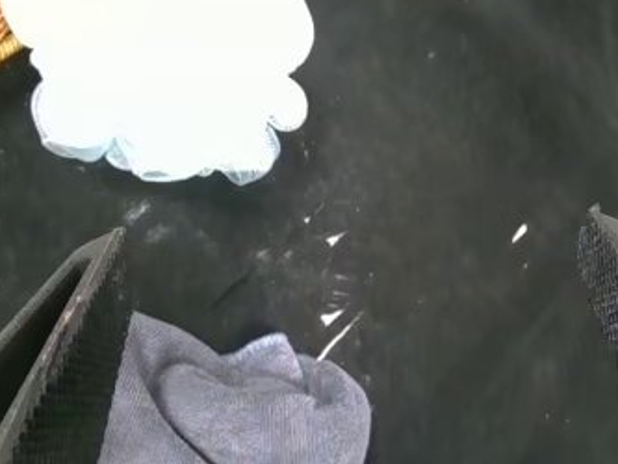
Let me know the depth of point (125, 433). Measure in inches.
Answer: 8.3
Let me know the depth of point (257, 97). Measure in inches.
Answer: 11.0
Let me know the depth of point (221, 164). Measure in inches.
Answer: 11.7
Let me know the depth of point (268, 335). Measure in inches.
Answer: 11.8
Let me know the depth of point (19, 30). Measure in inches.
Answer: 10.1
